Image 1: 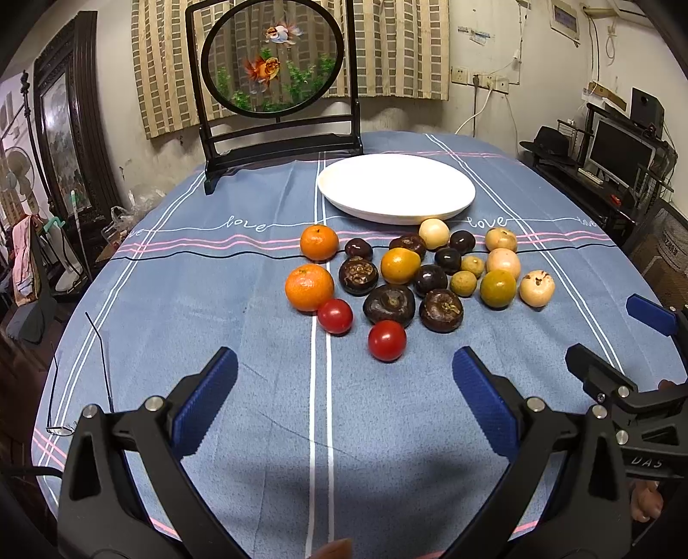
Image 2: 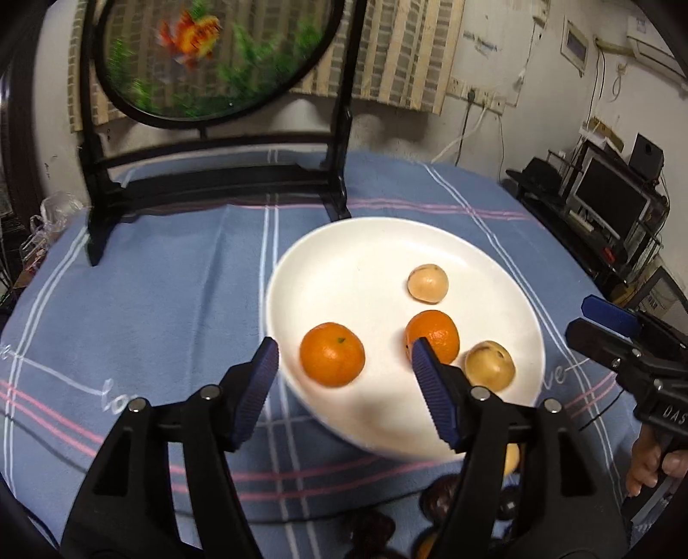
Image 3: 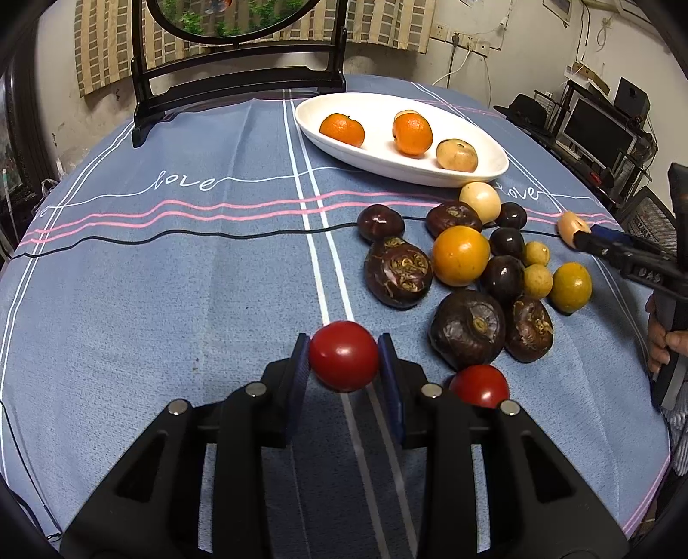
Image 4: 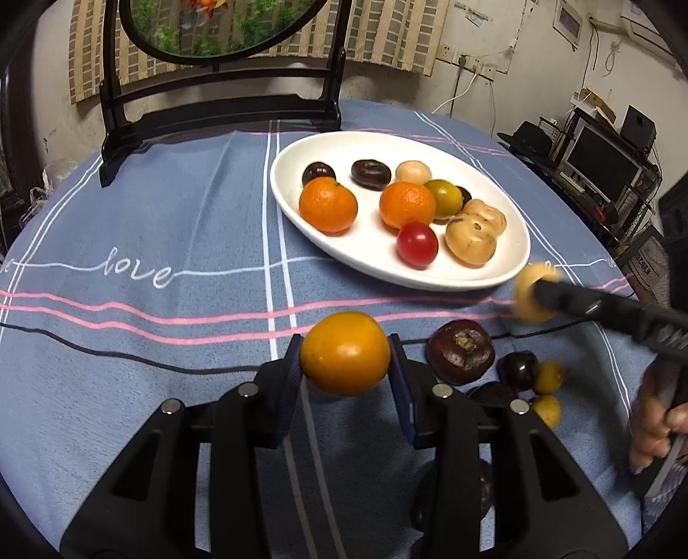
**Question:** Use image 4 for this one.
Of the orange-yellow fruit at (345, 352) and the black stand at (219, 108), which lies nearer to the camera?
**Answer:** the orange-yellow fruit

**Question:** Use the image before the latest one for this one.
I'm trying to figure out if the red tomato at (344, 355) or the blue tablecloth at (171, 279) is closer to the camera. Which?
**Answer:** the red tomato

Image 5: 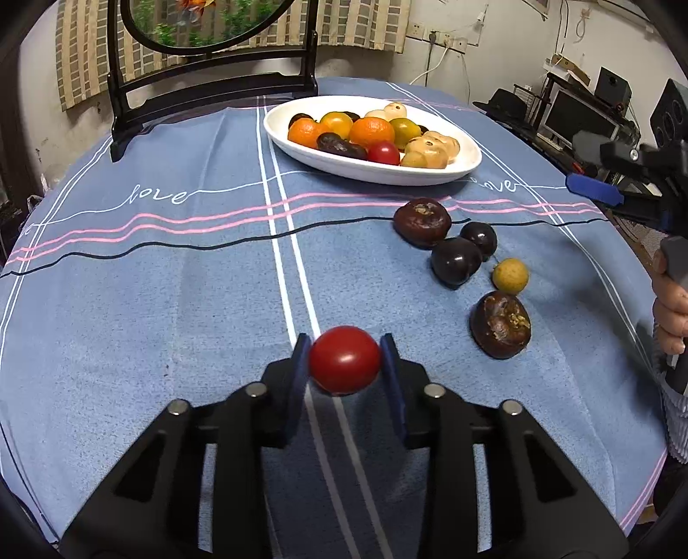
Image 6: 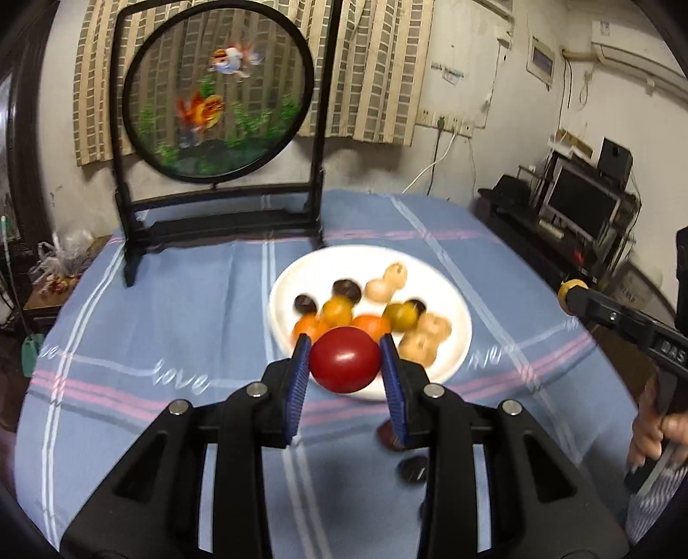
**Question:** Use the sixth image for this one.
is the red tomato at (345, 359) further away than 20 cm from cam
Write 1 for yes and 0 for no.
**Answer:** 0

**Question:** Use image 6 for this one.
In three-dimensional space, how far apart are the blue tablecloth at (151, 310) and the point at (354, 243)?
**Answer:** 35.4 cm

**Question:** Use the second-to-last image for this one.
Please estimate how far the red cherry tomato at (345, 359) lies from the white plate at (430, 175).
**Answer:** 16.5 cm

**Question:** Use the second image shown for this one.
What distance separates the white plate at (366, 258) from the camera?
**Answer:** 27.5 cm

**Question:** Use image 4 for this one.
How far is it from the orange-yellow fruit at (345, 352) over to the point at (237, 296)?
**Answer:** 9.6 cm

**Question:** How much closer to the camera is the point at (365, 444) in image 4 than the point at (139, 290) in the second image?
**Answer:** 9.3 cm

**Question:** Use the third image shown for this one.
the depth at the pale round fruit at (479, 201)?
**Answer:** 19.0 cm

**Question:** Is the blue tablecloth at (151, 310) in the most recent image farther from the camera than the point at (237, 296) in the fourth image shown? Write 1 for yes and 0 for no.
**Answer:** 1

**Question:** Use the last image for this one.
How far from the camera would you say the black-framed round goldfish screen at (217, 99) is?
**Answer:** 29.0 cm

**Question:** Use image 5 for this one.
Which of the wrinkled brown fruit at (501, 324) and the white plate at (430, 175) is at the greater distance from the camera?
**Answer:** the white plate

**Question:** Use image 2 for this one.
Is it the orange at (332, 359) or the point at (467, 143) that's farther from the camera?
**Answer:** the point at (467, 143)

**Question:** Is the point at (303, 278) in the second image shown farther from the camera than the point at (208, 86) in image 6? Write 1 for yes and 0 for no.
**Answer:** 0

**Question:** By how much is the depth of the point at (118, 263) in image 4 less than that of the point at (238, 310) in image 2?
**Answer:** 6.3 cm

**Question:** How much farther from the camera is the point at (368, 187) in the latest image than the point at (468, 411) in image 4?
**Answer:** 108.1 cm

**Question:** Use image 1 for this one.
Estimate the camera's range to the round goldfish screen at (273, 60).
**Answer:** 40.2 cm

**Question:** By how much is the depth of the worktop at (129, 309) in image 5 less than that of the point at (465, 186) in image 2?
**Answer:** 34.0 cm

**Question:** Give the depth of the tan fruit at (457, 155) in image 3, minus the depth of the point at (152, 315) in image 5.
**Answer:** 9.6 cm

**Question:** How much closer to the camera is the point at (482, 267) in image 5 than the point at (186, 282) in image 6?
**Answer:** 16.9 cm

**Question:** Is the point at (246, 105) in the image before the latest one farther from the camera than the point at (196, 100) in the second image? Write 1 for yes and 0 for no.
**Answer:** 1

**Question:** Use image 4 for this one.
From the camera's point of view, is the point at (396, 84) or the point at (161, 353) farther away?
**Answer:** the point at (396, 84)

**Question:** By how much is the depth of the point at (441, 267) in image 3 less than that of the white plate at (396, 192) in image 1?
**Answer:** 27.0 cm

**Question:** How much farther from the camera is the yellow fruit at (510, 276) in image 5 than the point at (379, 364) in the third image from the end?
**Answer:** 5.9 cm

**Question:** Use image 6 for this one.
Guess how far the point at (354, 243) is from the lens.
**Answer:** 47.5 cm

